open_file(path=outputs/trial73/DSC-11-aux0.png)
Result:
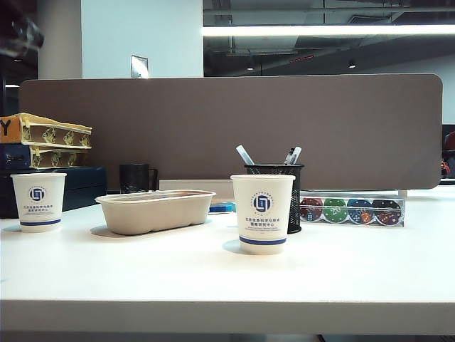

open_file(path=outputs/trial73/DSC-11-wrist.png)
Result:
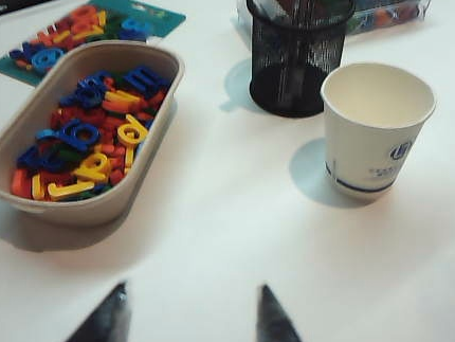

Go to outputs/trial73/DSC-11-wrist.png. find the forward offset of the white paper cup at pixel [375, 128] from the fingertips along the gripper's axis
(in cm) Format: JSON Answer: {"value_cm": 19.4}
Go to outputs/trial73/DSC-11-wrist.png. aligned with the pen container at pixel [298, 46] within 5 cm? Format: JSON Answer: {"value": false}
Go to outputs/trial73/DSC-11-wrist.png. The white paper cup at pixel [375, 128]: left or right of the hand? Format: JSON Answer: {"value": "right"}
